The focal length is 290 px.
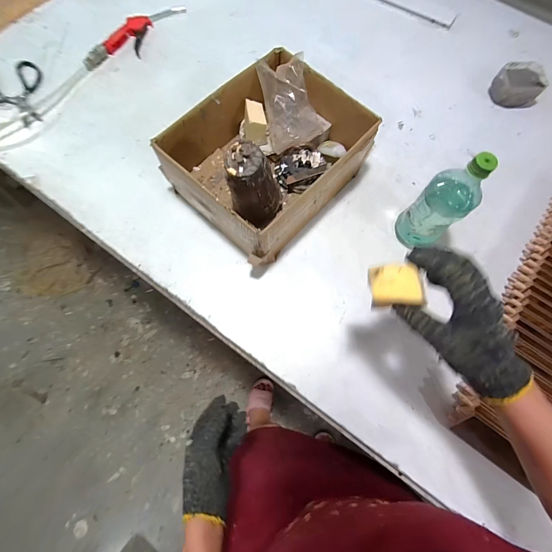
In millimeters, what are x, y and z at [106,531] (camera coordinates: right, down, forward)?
(-639, 967, 1109)

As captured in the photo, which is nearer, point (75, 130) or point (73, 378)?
point (75, 130)

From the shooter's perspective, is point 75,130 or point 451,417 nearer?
point 451,417

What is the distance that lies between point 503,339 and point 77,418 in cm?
150.3

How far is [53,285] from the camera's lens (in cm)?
137.6

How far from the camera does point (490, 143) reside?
65.7cm

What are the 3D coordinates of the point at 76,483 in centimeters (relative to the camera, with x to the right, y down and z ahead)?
(-78.4, 81.3, 115.2)

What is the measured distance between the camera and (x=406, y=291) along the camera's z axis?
0.308 metres

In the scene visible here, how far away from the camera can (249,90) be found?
22.00 inches

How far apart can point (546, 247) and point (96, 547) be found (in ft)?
5.459

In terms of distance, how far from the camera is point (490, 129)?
681 mm

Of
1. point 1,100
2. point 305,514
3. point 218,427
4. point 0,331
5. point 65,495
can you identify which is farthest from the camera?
point 0,331

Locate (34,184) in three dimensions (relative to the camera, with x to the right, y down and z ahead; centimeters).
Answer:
(-48.5, -18.3, 59.0)

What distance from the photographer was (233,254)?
1.827ft

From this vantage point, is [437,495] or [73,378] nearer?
[437,495]

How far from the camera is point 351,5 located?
78.6 centimetres

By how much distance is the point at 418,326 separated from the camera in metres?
0.302

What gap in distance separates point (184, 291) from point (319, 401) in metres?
0.301

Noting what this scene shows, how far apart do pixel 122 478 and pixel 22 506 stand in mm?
367

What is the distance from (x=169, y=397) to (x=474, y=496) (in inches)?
44.25

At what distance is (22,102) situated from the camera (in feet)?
2.132

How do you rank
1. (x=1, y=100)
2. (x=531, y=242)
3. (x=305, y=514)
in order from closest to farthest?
(x=305, y=514)
(x=531, y=242)
(x=1, y=100)

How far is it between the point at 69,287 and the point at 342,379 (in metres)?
1.393
